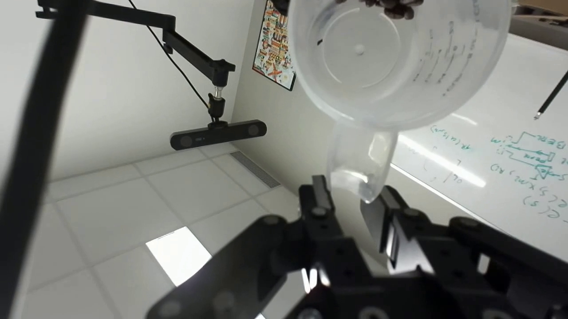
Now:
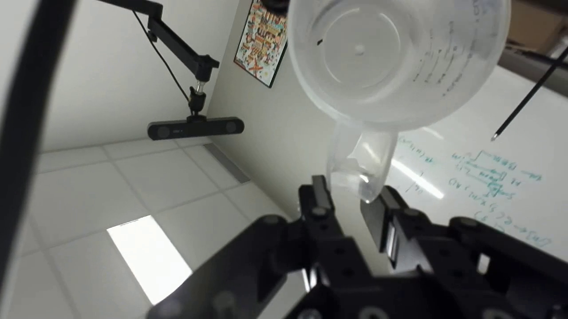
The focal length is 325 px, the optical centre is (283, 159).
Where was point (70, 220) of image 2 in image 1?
[110, 237]
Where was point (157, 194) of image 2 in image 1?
[190, 205]
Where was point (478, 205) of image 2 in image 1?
[526, 190]
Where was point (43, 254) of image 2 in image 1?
[88, 272]
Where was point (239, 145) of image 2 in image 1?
[265, 151]
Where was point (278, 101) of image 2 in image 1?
[300, 103]
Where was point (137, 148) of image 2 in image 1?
[167, 162]
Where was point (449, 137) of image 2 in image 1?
[485, 121]
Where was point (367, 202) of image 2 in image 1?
on the gripper
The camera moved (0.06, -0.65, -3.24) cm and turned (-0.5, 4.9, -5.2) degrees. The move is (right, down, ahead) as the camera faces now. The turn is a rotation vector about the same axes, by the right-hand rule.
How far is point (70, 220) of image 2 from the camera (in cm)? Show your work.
In image 1: (110, 237)
Lens distortion: small
Corrected for the turn = (110, 237) rotated by (0.5, -4.9, 5.2) degrees = (66, 220)
Parallax in x = 66 - 70 = -4 px, too small to triangulate
Depth by eye ≈ 241.0 cm
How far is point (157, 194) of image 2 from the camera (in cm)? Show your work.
In image 1: (190, 205)
Lens distortion: small
Corrected for the turn = (190, 205) rotated by (0.5, -4.9, 5.2) degrees = (155, 193)
Parallax in x = 155 - 157 = -2 px, too small to triangulate
Depth by eye ≈ 294.1 cm
